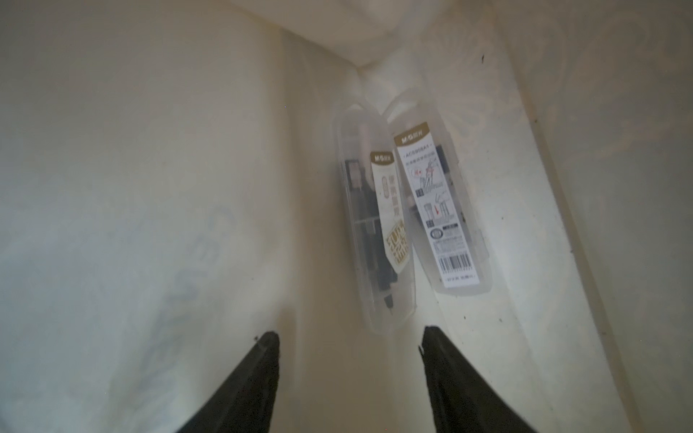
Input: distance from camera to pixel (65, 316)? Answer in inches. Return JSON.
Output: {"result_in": 3.1}
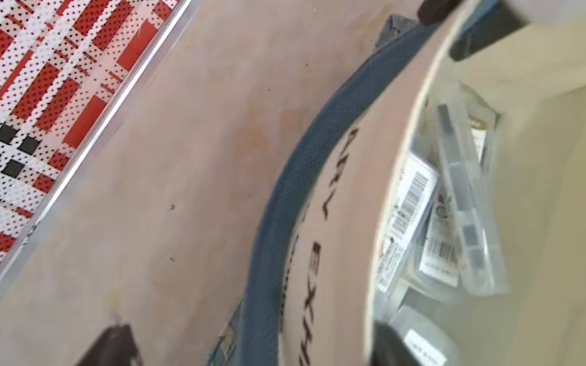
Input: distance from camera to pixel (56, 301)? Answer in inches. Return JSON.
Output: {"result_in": 18.9}
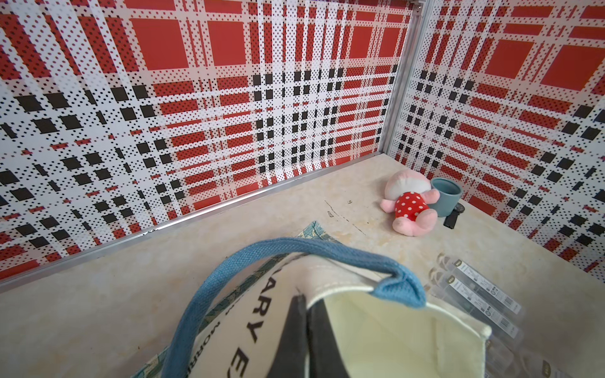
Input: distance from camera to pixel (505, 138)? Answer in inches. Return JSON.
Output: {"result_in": 21.8}
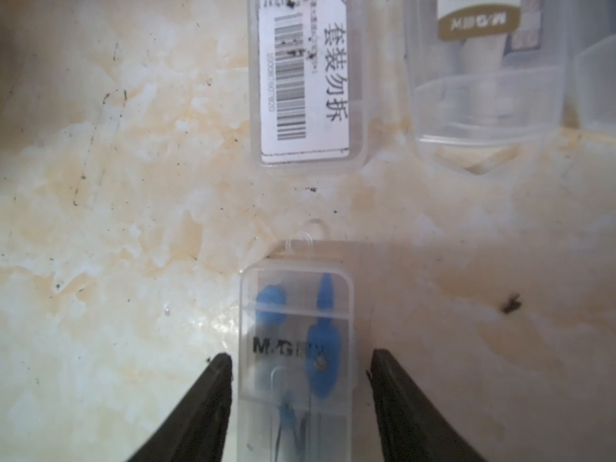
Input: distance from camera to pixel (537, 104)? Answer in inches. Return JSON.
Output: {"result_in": 3.5}
